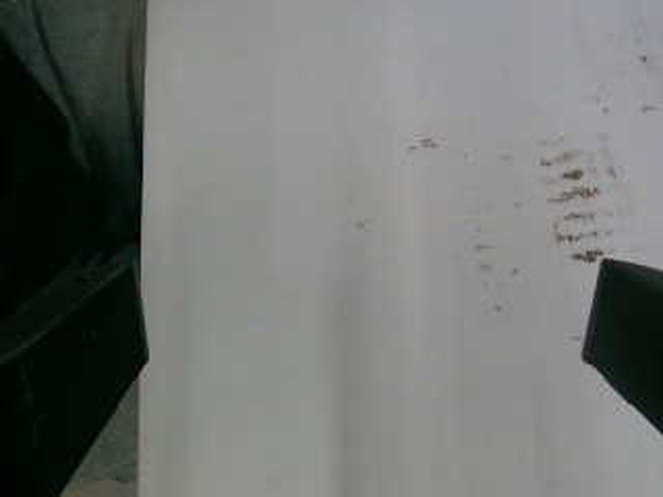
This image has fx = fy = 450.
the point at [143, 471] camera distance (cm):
21.6
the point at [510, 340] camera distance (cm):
22.8
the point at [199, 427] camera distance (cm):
22.0
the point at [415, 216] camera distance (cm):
24.2
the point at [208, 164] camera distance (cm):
25.0
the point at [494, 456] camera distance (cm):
21.6
